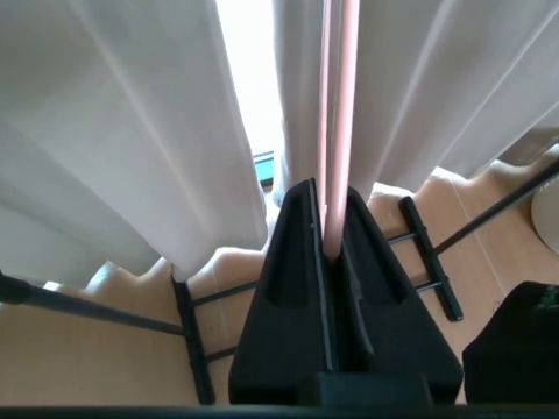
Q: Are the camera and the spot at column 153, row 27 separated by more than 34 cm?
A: yes
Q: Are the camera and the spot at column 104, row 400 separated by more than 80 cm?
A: yes
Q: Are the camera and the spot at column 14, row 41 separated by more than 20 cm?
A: yes
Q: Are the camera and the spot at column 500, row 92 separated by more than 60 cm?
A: yes
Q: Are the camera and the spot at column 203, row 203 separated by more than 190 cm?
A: no
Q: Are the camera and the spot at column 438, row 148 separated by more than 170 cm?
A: no
